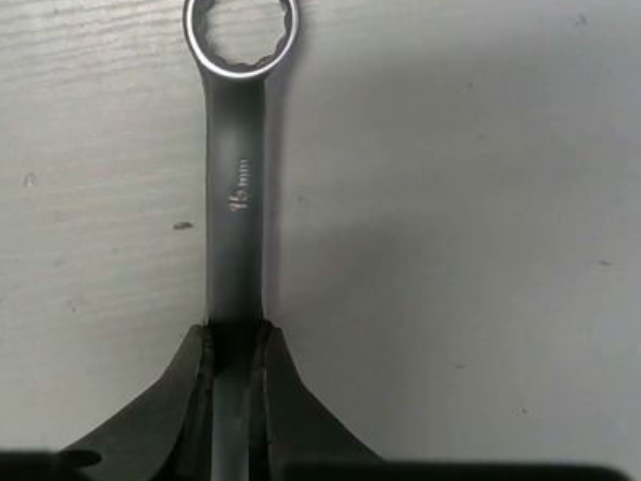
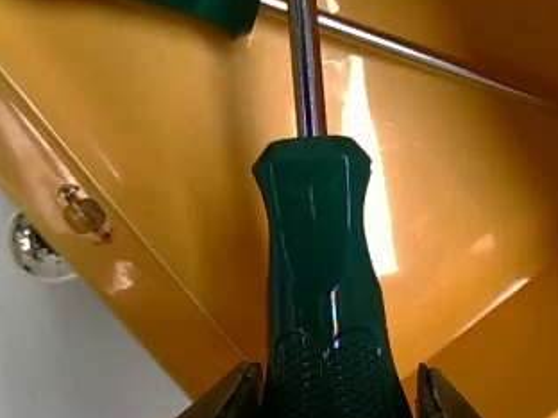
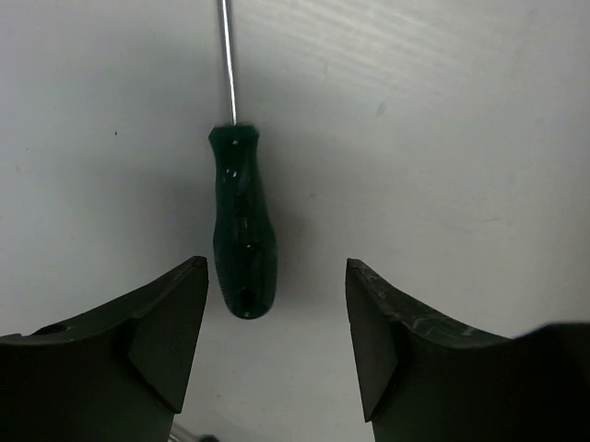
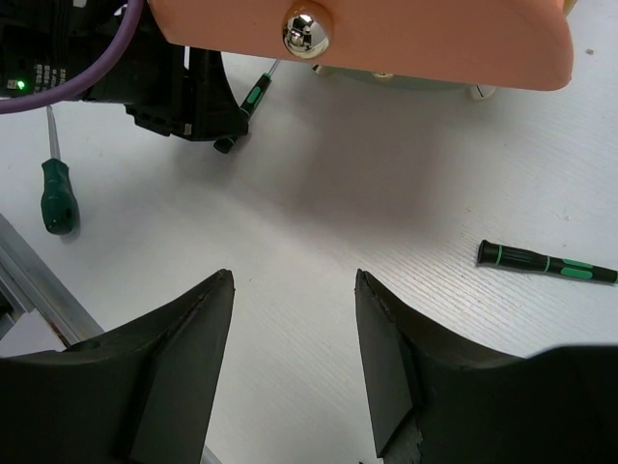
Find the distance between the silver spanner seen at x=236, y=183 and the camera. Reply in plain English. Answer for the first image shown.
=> Relative to the camera, the silver spanner seen at x=236, y=183 sits at a depth of 13.4 centimeters.
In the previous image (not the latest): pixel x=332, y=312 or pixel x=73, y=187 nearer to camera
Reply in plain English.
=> Comparing pixel x=332, y=312 with pixel x=73, y=187, the nearer to the camera is pixel x=73, y=187.
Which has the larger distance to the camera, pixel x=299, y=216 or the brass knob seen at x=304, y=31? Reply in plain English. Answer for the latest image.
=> Comparing pixel x=299, y=216 with the brass knob seen at x=304, y=31, the object at greater depth is pixel x=299, y=216.
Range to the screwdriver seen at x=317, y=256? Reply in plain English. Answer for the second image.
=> The z-distance from the camera to the screwdriver seen at x=317, y=256 is 12.5 centimeters.
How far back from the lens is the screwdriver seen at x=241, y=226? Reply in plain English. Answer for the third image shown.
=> The image puts the screwdriver seen at x=241, y=226 at a depth of 16.4 centimeters.
